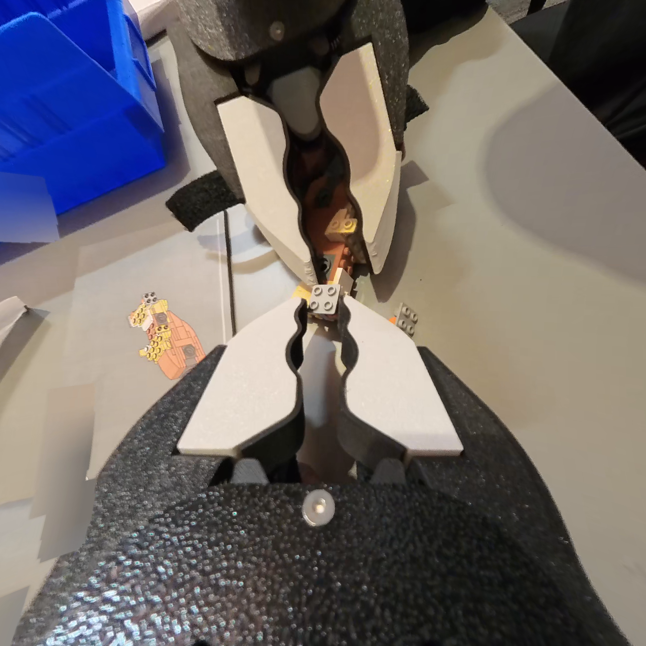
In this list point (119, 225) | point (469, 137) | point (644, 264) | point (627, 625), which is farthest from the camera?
point (119, 225)

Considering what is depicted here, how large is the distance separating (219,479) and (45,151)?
27.9 centimetres

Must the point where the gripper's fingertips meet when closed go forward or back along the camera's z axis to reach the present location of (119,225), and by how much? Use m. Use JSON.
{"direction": "forward", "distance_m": 0.087}

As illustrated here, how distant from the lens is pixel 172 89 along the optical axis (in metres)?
0.28

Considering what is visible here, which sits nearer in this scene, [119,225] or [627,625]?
[627,625]

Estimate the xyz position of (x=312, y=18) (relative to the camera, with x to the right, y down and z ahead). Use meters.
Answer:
(-0.004, -0.118, 0.105)

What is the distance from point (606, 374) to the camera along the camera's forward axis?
135mm

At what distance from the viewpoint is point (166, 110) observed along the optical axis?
27.1 centimetres

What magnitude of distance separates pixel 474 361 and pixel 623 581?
0.10m

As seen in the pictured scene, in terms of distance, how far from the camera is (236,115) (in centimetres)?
12.1

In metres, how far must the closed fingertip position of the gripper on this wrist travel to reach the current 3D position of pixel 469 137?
0.17

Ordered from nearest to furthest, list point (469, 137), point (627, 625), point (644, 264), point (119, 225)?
point (627, 625) → point (644, 264) → point (469, 137) → point (119, 225)

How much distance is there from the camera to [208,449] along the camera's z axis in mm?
62

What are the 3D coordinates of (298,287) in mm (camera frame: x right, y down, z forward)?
(-15, -22, 165)

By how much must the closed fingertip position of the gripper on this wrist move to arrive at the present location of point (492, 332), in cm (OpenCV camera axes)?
(9.5, 1.6, 0.8)

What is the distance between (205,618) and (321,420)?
0.12 meters

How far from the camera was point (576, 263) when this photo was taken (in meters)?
0.15

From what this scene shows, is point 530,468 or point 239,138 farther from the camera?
point 239,138

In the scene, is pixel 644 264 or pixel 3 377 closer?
pixel 644 264

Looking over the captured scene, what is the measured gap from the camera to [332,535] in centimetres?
4.6

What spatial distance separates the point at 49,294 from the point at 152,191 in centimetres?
11.7

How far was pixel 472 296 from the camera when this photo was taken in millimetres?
159

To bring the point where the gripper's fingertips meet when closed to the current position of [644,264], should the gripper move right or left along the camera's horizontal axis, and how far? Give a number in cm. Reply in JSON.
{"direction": "right", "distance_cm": 17.6}

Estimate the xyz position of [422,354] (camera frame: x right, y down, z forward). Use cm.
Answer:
(3.3, 1.1, 9.1)

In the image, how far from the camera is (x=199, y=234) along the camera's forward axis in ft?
0.68

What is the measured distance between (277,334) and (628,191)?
225mm

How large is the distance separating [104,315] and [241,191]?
151 millimetres
